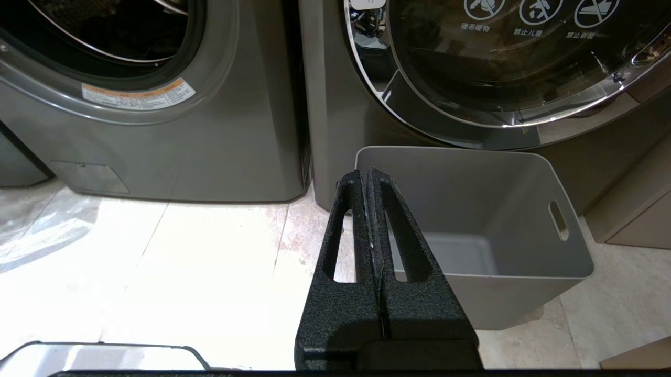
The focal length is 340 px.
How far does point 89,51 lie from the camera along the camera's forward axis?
691 mm

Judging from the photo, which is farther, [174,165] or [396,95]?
[174,165]

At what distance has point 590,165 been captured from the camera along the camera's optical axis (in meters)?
0.649

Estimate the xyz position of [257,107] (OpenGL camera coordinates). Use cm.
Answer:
(-15.3, 16.0, -66.1)

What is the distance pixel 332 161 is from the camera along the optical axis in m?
0.738

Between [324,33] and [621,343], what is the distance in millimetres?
853

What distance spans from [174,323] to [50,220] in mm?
486

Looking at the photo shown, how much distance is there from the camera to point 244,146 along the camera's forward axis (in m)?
0.741

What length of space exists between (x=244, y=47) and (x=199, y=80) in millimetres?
133

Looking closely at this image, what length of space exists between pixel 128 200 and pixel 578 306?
3.761 feet

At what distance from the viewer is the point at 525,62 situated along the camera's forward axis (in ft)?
1.653

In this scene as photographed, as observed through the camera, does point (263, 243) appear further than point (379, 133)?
Yes

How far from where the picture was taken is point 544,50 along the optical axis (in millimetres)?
488

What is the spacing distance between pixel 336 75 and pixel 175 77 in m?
0.324

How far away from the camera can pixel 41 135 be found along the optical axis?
743 millimetres

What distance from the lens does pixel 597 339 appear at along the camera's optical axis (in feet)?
2.282

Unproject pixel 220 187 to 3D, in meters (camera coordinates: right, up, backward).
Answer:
(-0.290, 0.005, -0.852)

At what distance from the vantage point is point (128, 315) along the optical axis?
0.725 m

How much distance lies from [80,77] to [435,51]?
0.674 m

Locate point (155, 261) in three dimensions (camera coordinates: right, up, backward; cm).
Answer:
(-43.3, -17.4, -80.9)

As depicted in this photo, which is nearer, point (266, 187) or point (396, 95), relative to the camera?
point (396, 95)
